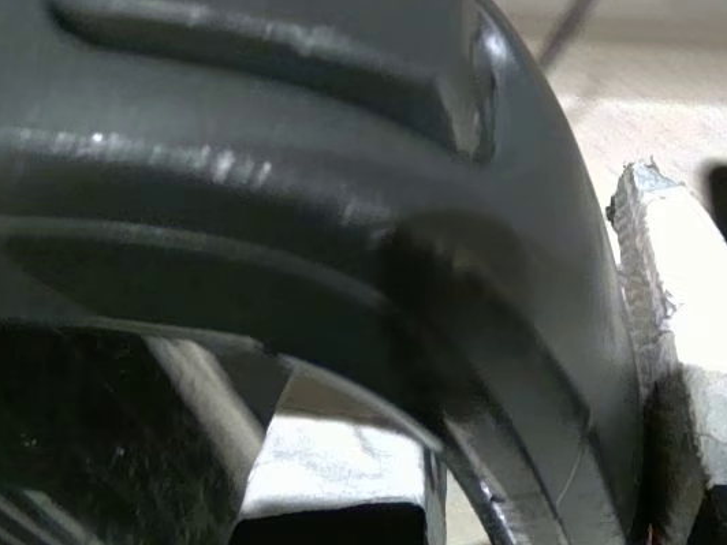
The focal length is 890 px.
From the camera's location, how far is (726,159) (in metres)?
0.53

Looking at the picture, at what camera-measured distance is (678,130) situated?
54.7 centimetres

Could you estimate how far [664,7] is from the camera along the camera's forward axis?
0.49 metres

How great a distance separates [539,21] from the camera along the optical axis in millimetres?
507

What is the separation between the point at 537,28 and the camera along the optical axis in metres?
0.51
